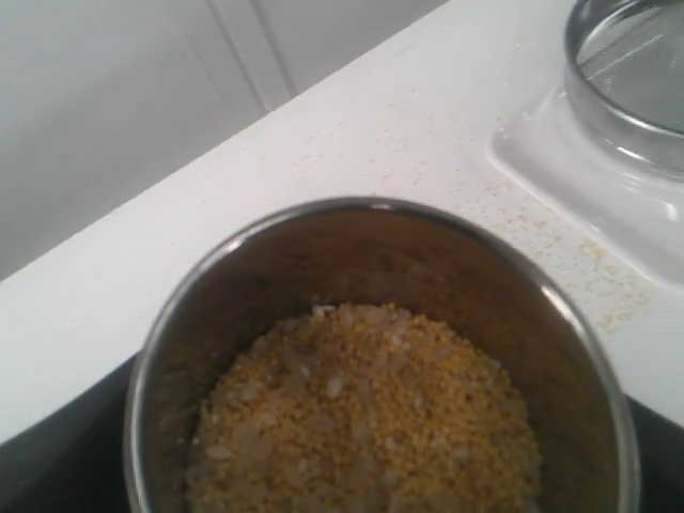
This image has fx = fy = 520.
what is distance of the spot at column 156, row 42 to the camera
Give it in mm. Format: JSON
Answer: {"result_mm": 846}
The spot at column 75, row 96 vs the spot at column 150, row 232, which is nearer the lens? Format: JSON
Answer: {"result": "spot at column 150, row 232"}
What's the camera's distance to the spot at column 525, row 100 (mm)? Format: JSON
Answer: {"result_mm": 433}
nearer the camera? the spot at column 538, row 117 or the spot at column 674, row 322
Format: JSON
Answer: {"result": "spot at column 674, row 322"}
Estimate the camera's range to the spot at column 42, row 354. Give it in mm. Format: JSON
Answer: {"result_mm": 427}
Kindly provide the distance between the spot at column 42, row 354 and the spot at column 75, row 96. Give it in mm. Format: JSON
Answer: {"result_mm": 501}
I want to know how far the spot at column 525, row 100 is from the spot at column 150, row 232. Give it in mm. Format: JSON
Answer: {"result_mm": 341}
